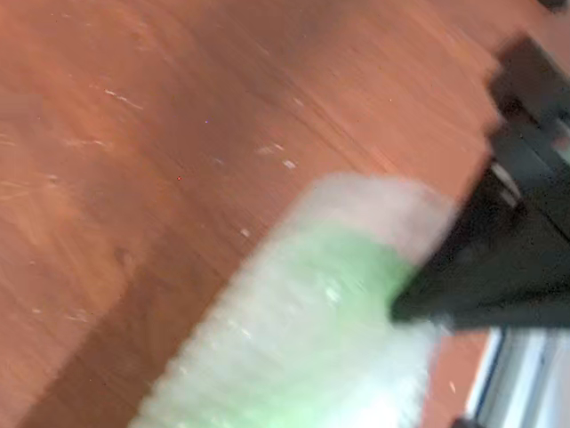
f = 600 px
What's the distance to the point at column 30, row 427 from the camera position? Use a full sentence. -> Relative to the camera, the point at column 30, row 427 sits at a depth of 26.8cm.
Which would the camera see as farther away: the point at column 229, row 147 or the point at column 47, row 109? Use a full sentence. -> Between the point at column 229, row 147 and the point at column 47, row 109, the greater distance from the camera belongs to the point at column 229, row 147.
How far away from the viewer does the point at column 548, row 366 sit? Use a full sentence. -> The distance from the camera to the point at column 548, row 366 is 43.2cm.
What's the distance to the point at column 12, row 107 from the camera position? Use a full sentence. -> The camera is separated from the point at column 12, row 107 by 30.2cm.
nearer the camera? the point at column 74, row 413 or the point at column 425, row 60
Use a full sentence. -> Between the point at column 425, row 60 and the point at column 74, row 413, the nearer to the camera turns out to be the point at column 74, row 413.
